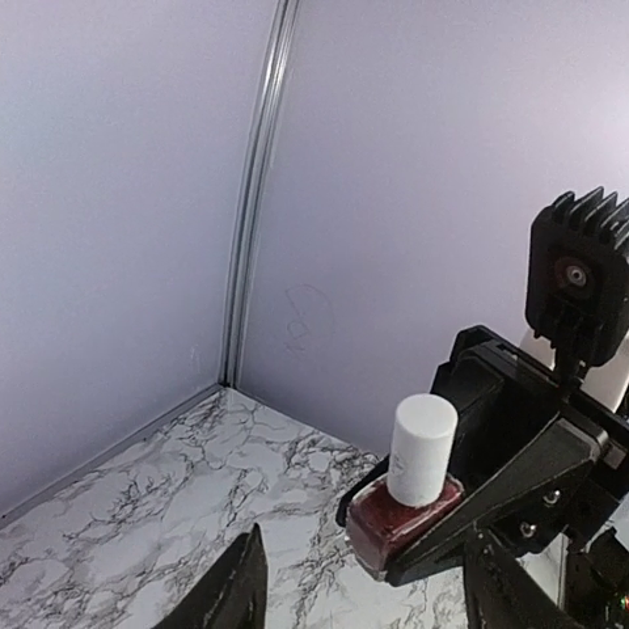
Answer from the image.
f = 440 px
**Based on this wrist cam shot, is the bottle at pixel (402, 503) left of where the TCP is now?
1) No 2) Yes**
1) No

**Give the horizontal offset in the image from the fingertips to the cap at pixel (426, 418).**
right: 1.5 centimetres

**What's the forward offset of the bottle at pixel (402, 503) from the fingertips along the tool axis?**
2.4 centimetres

**how far ahead along the gripper direction is the cap at pixel (426, 418)
1) 11.0 centimetres 2) 6.7 centimetres 3) 4.1 centimetres 4) 2.5 centimetres**
4) 2.5 centimetres

